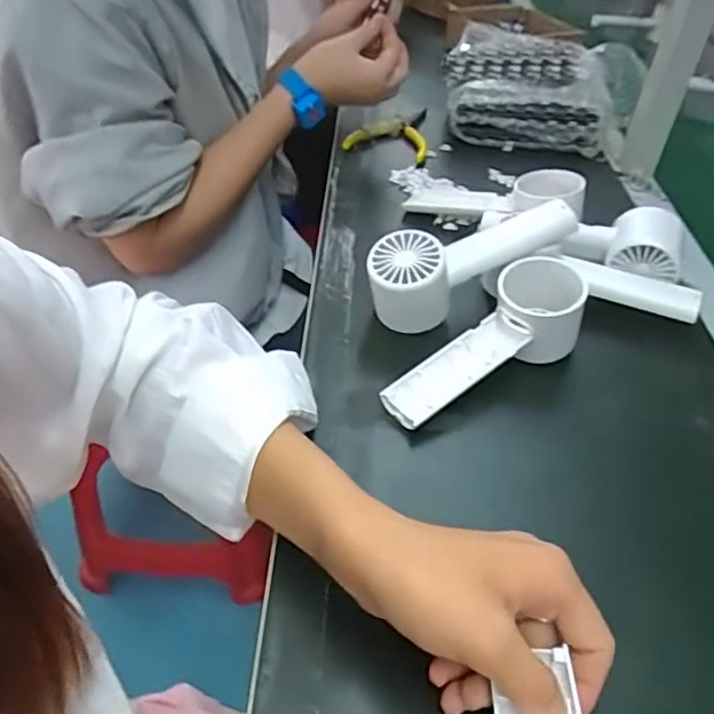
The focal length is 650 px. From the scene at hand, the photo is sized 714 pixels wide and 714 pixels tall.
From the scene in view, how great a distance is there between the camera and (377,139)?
734 mm

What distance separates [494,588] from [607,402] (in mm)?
225

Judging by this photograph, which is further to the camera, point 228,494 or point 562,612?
point 228,494

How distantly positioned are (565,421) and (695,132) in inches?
26.97

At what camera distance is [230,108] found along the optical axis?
65.8 centimetres

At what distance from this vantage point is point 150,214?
0.584 metres

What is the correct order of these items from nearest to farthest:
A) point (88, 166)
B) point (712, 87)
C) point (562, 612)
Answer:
point (562, 612), point (88, 166), point (712, 87)

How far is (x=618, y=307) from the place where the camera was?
48.9 cm

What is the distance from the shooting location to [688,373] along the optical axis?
0.454 meters

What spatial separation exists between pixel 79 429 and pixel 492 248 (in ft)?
0.972

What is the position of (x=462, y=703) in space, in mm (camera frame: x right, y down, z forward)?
(45, 146, 281)

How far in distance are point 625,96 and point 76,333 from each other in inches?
28.49

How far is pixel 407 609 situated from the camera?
26.1 centimetres

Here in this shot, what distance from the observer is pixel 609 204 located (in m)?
0.714

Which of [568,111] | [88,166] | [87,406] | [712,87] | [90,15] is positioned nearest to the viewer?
[87,406]

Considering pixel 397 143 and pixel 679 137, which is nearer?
pixel 397 143

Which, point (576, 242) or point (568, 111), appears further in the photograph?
point (568, 111)

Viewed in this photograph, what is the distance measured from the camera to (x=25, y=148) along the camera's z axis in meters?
0.567

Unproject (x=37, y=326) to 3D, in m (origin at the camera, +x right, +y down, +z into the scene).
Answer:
(-0.135, -0.013, 0.273)

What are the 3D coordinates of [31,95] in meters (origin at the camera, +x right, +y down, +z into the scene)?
(-0.269, -0.216, 0.526)

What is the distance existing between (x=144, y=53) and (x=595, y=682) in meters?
0.541

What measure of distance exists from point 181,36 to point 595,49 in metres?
0.488

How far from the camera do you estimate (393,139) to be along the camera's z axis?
75.0 centimetres
